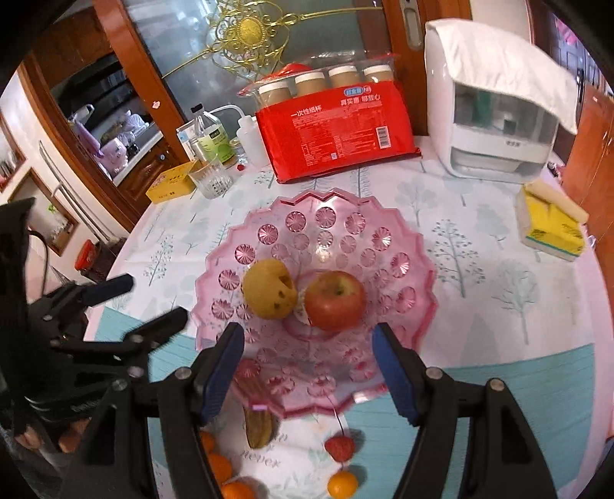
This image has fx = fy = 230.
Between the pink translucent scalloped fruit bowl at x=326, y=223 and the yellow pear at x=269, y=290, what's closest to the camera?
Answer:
the yellow pear
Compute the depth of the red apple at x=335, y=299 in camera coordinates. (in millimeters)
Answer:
roughly 238 millimeters
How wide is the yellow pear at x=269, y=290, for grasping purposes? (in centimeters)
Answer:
roughly 6.0 centimeters
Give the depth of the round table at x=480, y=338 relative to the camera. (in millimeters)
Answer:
roughly 213 millimeters
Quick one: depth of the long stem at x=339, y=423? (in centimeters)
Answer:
roughly 21.0 centimeters
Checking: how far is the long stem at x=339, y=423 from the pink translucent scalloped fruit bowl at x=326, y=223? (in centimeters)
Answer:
roughly 25.3 centimeters
